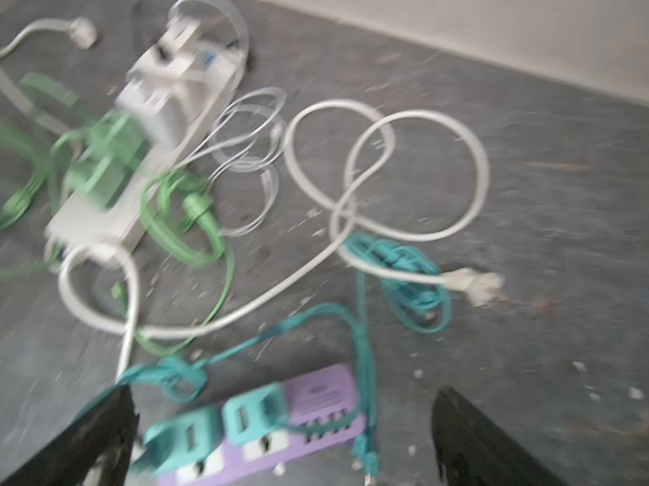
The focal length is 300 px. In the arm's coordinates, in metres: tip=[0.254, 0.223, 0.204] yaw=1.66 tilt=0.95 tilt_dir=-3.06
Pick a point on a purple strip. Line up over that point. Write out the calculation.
Purple strip: at (324, 392)
Where the gripper would land: (281, 396)
Gap right in the image ≈ 0.035 m
Gap up in the image ≈ 0.002 m
Image right, in the arm's axes = (cos(yaw), sin(yaw)) = (cos(1.66), sin(1.66)) = (-0.089, 0.996)
Image up, in the arm's axes = (-sin(yaw), cos(yaw)) = (-0.996, -0.089)
Move = gap right × image right + gap up × image up = 0.035 × (-0.089, 0.996) + 0.002 × (-0.996, -0.089) = (-0.005, 0.035) m
Goal = tip + move = (0.254, 0.223) + (-0.005, 0.035) = (0.249, 0.258) m
Length of the move = √((-0.005)² + 0.035²) = 0.035 m
Lined up to begin with (within 0.02 m)? 0.035 ≥ 0.02, so no
